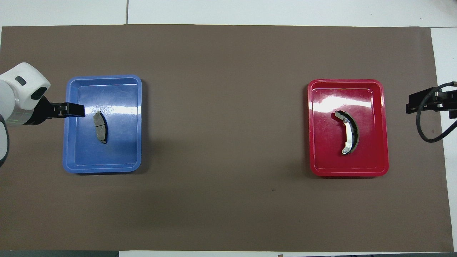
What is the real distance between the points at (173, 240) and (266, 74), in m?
0.656
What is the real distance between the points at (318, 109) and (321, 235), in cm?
42.8
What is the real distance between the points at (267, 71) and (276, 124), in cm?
19.6
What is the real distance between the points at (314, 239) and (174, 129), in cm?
60.3
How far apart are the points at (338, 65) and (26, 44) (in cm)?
115.4
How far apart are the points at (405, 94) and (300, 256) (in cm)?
67.6
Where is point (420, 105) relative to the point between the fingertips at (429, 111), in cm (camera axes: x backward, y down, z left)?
6.3, -0.6, 7.0
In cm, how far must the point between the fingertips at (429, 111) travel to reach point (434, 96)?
11.8
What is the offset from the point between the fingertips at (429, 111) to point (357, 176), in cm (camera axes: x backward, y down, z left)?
-28.9, 19.7, 0.0
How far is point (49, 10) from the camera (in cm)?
92.2
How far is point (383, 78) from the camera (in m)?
0.879
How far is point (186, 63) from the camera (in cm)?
88.7
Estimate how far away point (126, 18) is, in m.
0.910
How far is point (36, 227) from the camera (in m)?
0.817
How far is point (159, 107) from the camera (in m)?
0.875
